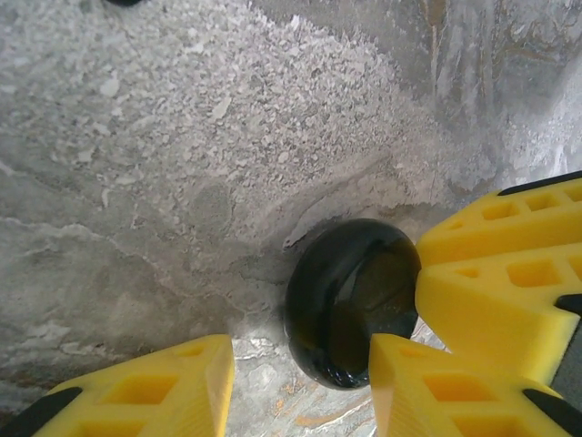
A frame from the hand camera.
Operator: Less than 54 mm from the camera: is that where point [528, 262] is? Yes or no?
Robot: No.
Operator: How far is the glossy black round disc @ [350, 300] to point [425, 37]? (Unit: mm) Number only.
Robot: 91
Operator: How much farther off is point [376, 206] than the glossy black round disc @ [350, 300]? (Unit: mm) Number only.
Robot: 29
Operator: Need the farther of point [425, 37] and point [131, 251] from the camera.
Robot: point [425, 37]
